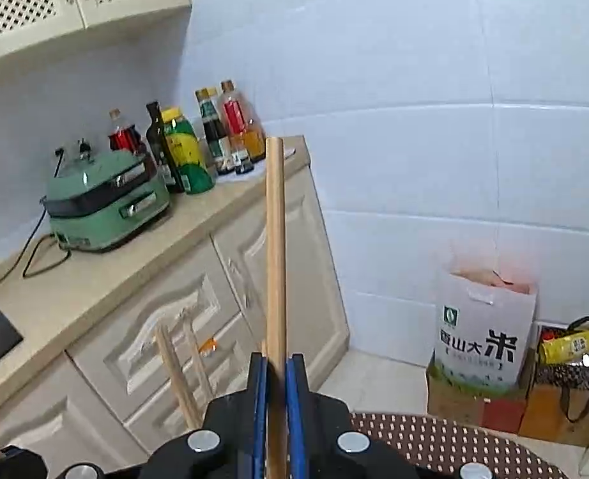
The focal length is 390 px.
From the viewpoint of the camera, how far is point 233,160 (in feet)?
3.43

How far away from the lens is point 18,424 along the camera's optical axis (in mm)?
496

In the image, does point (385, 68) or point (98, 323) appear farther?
point (385, 68)

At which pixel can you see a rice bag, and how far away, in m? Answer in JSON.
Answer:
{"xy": [483, 337], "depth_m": 0.848}

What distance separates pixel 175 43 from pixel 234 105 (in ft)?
1.17

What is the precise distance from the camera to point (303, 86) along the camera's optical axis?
0.98 metres

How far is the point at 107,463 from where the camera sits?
2.103ft

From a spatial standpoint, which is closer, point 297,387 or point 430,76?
point 297,387

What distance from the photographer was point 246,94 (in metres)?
1.10

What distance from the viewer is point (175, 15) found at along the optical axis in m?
1.06

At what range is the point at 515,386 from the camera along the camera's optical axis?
857 millimetres

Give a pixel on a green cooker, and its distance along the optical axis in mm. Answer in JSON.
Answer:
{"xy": [109, 206], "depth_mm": 774}

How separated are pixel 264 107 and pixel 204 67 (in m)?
0.25

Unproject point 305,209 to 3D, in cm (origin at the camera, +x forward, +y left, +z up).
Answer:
(111.4, -3.2, 8.5)

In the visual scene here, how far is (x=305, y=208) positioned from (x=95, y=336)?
2.206 ft

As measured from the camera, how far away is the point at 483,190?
2.786 feet

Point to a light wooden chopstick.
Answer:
(275, 247)

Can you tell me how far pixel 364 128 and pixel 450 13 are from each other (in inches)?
14.54

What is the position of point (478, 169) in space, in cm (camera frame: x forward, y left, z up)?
(83.2, -42.8, 16.8)

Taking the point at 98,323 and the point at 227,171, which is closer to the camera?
the point at 98,323

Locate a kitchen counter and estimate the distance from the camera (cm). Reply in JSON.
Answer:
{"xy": [122, 286], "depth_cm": 67.1}
